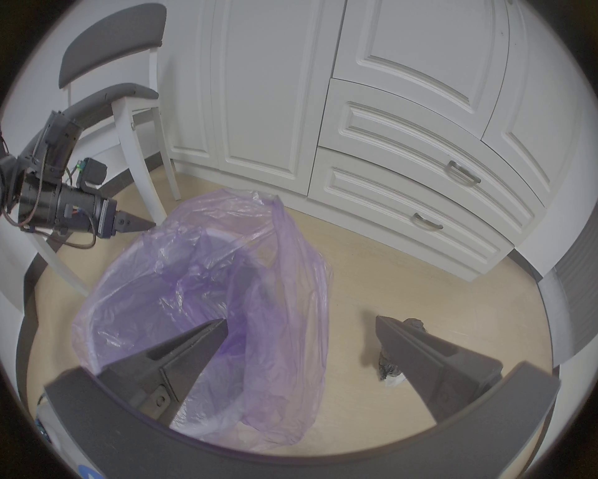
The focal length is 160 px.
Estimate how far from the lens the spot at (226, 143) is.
51.3 cm.
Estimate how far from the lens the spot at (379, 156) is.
36.7 cm.
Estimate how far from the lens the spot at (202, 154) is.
59.0 cm.
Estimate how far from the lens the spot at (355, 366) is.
29.5 cm.
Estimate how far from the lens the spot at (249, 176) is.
58.1 cm.
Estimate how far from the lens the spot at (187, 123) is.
49.9 cm.
